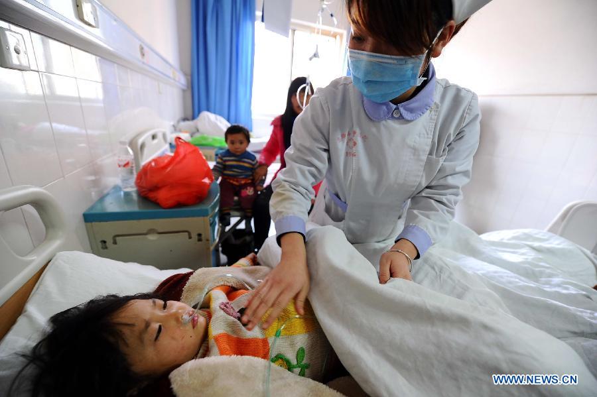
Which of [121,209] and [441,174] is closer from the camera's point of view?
[441,174]

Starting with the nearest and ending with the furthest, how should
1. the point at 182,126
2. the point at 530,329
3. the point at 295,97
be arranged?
the point at 530,329 < the point at 295,97 < the point at 182,126

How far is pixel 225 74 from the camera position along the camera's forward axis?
376 cm

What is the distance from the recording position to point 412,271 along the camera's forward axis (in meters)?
0.86

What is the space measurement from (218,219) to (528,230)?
1841 mm

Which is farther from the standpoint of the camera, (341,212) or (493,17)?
(493,17)

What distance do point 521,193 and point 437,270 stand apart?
1770mm

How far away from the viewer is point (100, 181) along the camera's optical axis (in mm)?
1274

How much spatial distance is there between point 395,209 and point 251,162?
132cm

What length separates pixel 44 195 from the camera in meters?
0.73

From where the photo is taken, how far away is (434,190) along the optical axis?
878 mm

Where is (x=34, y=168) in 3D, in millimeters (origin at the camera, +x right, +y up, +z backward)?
(-852, 96, -819)

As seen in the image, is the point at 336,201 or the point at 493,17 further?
the point at 493,17

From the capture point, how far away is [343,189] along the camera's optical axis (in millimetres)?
937

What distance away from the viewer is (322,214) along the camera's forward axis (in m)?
1.08

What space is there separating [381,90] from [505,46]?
2103mm

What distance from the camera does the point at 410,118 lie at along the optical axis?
2.67 ft

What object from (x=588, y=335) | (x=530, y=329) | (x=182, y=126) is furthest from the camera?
(x=182, y=126)

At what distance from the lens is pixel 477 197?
234 centimetres

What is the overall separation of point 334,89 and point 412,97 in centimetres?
26

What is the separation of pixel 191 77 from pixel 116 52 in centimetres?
277

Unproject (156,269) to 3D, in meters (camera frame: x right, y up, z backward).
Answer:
(-0.63, -0.32, -1.13)

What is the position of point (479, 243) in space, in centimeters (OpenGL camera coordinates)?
(84, -21, -118)
